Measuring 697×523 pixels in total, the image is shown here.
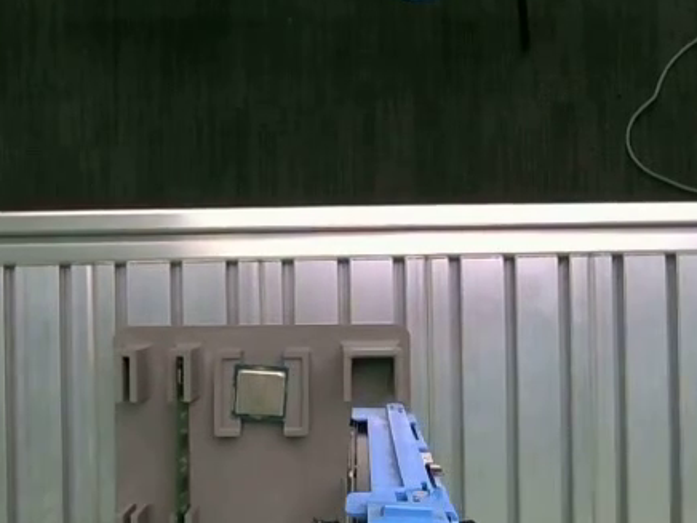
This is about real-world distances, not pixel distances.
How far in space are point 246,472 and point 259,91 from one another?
3.240 ft

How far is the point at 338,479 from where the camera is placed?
438mm

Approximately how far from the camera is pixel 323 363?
1.444 feet

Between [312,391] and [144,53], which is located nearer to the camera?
[312,391]

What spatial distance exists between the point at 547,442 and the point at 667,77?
3.668 ft

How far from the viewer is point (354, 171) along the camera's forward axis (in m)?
1.282

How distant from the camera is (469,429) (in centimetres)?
44.9

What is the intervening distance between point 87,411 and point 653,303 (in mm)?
414

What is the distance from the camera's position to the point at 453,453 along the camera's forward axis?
44.9 centimetres

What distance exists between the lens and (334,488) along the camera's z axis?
0.437 metres

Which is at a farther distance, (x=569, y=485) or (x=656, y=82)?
(x=656, y=82)

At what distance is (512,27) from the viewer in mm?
1298

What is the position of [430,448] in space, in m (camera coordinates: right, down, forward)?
(0.059, 0.134, 0.448)

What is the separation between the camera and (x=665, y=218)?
45.5 cm

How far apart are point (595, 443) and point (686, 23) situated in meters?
1.183

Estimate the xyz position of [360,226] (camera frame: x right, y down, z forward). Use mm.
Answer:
(9, -25, 454)

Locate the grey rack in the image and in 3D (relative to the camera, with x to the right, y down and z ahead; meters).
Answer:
(330,450), at (-0.013, 0.132, 0.438)
